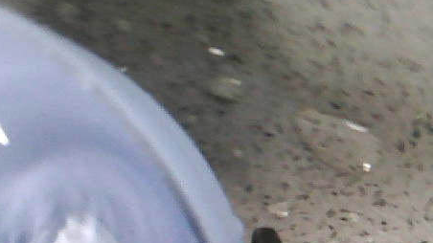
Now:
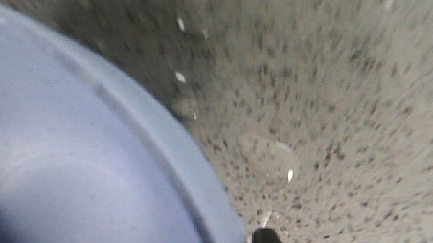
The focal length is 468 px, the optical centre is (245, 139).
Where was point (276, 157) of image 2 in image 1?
[345, 140]
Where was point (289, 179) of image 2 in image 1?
[366, 167]
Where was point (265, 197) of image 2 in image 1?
[337, 194]
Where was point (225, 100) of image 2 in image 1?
[273, 73]
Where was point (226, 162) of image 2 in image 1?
[282, 151]
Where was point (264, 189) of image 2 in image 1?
[334, 184]
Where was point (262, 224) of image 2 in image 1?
[336, 229]
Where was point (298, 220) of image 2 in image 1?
[383, 222]
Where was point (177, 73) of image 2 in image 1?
[213, 46]
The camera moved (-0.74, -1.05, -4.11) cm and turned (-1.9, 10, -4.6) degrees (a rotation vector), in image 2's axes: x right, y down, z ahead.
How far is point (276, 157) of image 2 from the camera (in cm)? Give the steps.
In image 1: (345, 140)
Lens distortion: small
Corrected for the turn = (345, 140) rotated by (1.9, -10, 4.6) degrees = (262, 129)
Disparity in y = 129 - 157 = -28 px
Pixels from centre = 129 - 139 = -10 px
Depth = (focal length * move down - pixels from centre * move ahead) / disparity = (468 * (-1.05) - (-10) * (-4.11)) / (-28) = (-491.4 - 41.1) / (-28) = -532.5 / (-28) = 19.0 cm
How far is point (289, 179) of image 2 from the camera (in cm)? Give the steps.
In image 1: (366, 167)
Lens distortion: small
Corrected for the turn = (366, 167) rotated by (1.9, -10, 4.6) degrees = (280, 157)
Disparity in y = 157 - 179 = -22 px
Pixels from centre = 157 - 139 = 18 px
Depth = (focal length * move down - pixels from centre * move ahead) / disparity = (468 * (-1.05) - 18 * (-4.11)) / (-22) = (-491.4 - (-73.98)) / (-22) = -417.42 / (-22) = 19.0 cm
